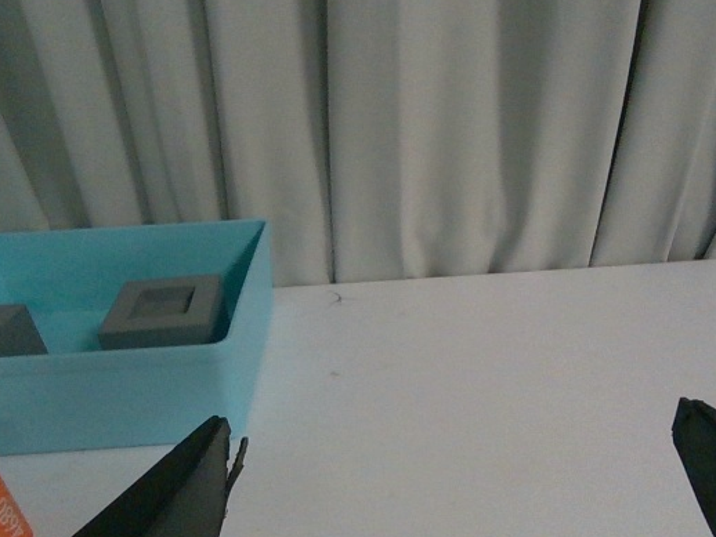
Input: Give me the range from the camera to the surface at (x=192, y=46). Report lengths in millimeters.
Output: 541 mm
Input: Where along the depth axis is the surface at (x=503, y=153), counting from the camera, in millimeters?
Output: 620 mm
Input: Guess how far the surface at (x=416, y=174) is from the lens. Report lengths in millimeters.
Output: 610 mm
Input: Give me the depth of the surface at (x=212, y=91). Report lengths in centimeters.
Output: 57.2 cm
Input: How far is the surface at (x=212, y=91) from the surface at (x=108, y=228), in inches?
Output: 7.3 in
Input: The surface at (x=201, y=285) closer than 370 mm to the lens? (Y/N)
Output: N
